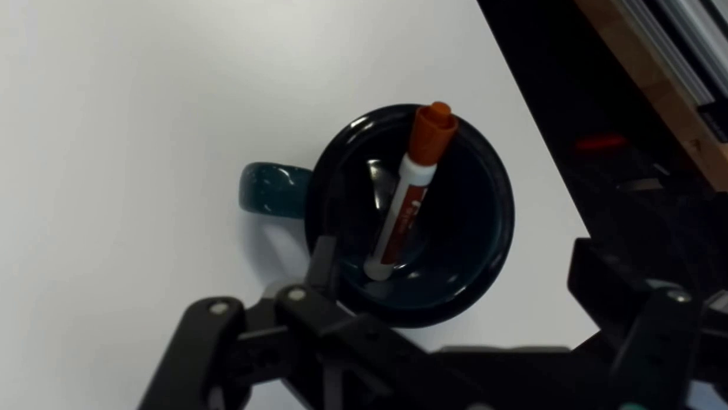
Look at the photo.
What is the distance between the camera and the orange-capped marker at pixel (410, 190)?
21.0 cm
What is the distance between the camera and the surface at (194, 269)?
26.2 cm
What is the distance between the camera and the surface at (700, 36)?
30.1 cm
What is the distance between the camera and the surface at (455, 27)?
29.9 cm
